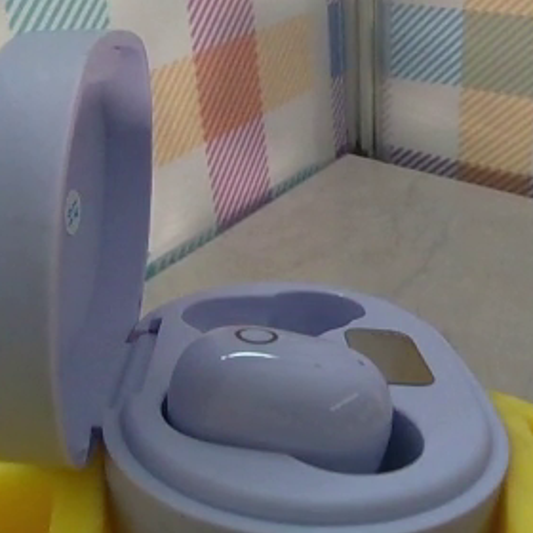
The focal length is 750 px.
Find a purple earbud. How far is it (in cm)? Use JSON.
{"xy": [254, 387], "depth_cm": 6.4}
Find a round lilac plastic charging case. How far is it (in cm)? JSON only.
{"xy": [227, 530], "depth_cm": 5.6}
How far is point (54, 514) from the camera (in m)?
0.062
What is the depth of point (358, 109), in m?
0.902
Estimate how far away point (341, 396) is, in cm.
6.4
